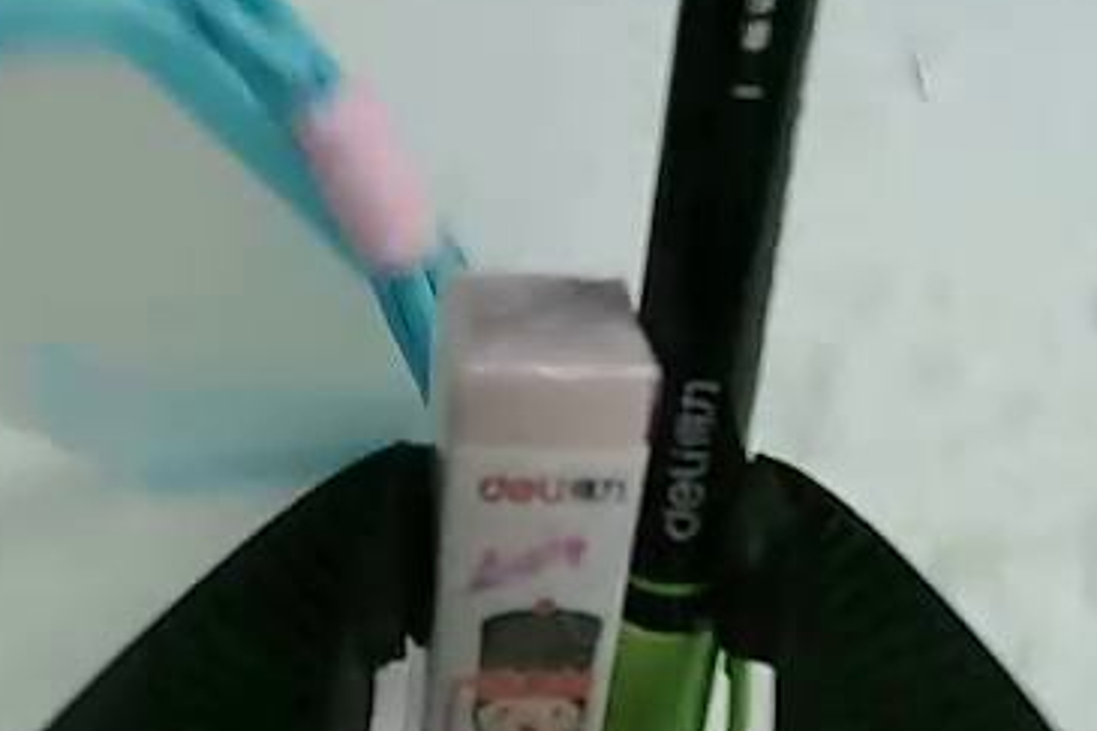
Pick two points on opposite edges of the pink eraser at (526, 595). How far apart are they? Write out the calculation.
True size ≈ 1.7 cm
Opposite edges: (436, 591), (620, 601)
Size in pixels = √((620 - 436)² + (601 - 591)²) = 184 px
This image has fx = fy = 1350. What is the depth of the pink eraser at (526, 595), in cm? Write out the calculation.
Distance from the camera = focal length · true size / size in pixels = 1350 · 1.7 / 184 = 12.5 cm
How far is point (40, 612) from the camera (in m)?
0.374
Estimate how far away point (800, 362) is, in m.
0.372
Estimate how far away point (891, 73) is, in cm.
42.3
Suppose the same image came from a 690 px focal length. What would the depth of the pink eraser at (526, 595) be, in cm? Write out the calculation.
Distance from the camera = focal length · true size / size in pixels = 690 · 1.7 / 184 = 6.4 cm
